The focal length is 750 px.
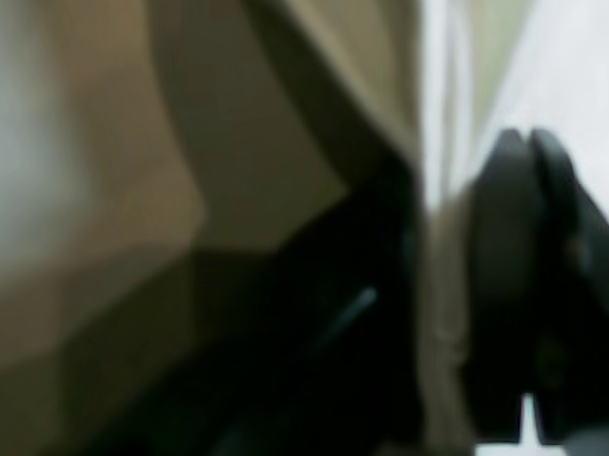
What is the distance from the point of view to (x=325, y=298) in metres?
0.09

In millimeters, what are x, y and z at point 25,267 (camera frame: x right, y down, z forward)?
(-38, 5, 115)

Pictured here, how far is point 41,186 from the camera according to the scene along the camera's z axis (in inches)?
4.49

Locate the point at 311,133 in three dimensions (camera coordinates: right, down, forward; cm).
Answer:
(0.2, -1.5, 12.0)

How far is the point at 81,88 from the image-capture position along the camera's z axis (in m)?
0.11

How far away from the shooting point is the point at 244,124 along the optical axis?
121 mm

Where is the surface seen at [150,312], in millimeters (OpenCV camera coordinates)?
(-22, 13, 121)

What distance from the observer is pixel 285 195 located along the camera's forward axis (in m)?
0.12

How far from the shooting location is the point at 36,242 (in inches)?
4.53

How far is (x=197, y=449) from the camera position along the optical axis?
2.68 inches

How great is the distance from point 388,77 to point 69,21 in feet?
0.15

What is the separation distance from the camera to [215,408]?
73 mm

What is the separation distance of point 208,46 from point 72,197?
0.03 metres

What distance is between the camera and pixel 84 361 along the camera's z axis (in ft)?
0.39
